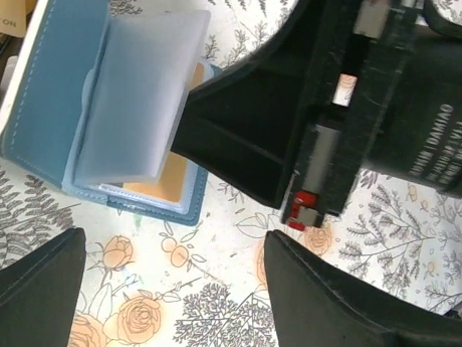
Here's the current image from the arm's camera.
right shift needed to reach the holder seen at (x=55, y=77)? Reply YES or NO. NO.
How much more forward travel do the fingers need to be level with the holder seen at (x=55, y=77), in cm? Around 6.4 centimeters forward.
